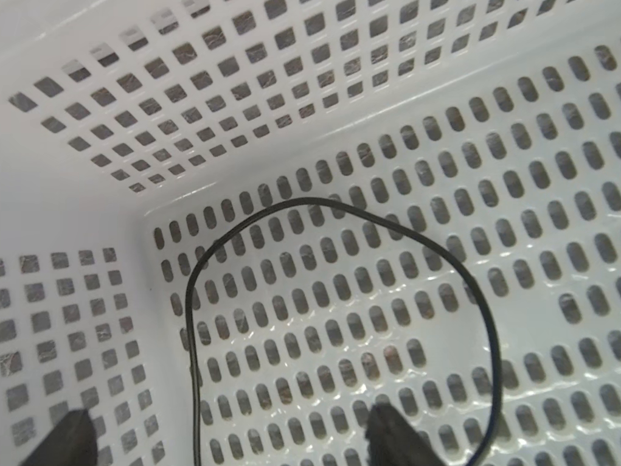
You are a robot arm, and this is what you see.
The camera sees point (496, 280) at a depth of 18.5 centimetres.
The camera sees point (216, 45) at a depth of 12.6 centimetres.
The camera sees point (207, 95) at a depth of 14.3 centimetres.
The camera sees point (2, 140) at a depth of 11.7 centimetres.
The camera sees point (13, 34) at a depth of 9.7 centimetres.
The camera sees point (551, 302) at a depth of 18.1 centimetres.
